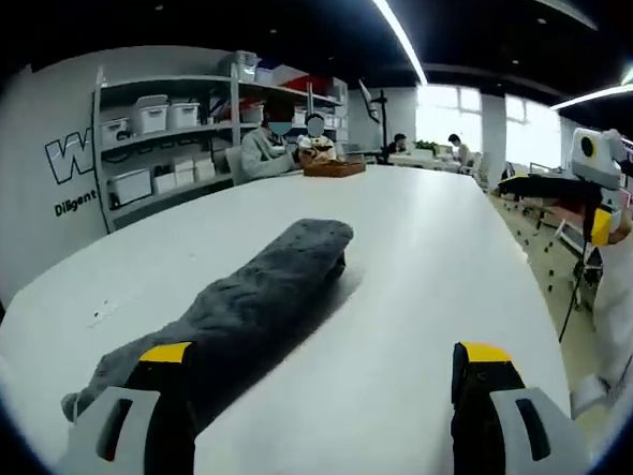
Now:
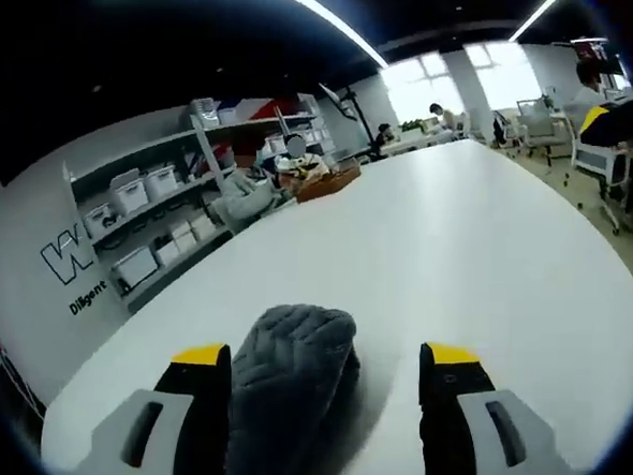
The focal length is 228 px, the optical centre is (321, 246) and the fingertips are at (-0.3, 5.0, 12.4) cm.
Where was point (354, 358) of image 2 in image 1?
[342, 259]
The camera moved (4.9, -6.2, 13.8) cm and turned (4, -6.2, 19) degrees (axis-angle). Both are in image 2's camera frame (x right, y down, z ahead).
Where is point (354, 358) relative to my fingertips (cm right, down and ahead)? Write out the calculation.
In image 1: (342, 259)
Lens distortion: too large to triangulate
Estimated depth: about 15.6 cm
Right of the camera: about 2.5 cm
Down from the camera: about 8.5 cm
Offset = (right, down, depth) - fingertips = (2.5, 8.5, 15.6) - (-0.3, 5.0, 12.4) = (2.8, 3.5, 3.2) cm
Would closing now pinch that exact spot? no
